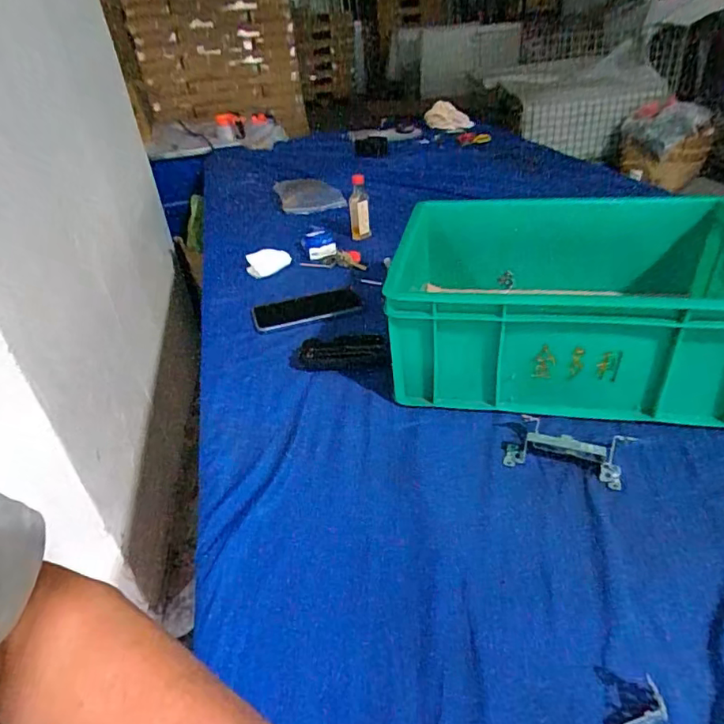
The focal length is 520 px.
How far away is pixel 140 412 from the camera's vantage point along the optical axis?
124.1cm

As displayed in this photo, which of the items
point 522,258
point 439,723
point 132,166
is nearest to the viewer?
point 439,723

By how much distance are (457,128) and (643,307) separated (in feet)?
5.053

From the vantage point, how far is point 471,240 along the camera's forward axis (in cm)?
77.7

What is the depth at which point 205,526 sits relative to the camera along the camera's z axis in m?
0.467

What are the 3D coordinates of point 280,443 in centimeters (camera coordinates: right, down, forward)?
(-8.7, 8.7, 55.2)

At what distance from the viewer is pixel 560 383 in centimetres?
54.8

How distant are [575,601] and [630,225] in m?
0.535

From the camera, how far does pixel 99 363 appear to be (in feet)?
3.321

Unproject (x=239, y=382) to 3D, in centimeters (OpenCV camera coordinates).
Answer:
(-15.4, 2.6, 65.4)

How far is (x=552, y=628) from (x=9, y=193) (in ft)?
3.602

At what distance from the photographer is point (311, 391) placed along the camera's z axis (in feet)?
2.058

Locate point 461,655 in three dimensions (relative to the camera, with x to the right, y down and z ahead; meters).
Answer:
(0.071, 0.210, 0.370)

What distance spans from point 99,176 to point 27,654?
1157 mm

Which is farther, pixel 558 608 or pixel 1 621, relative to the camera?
pixel 558 608

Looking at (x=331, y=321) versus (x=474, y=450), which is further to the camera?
(x=331, y=321)

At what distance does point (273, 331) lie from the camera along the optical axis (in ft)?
2.439

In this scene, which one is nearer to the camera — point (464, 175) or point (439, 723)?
point (439, 723)

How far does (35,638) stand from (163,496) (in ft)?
3.693

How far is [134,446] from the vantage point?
1.166m

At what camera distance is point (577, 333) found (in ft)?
1.652

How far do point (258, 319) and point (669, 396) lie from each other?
1.766ft

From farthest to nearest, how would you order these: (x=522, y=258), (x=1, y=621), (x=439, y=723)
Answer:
(x=522, y=258) > (x=439, y=723) > (x=1, y=621)
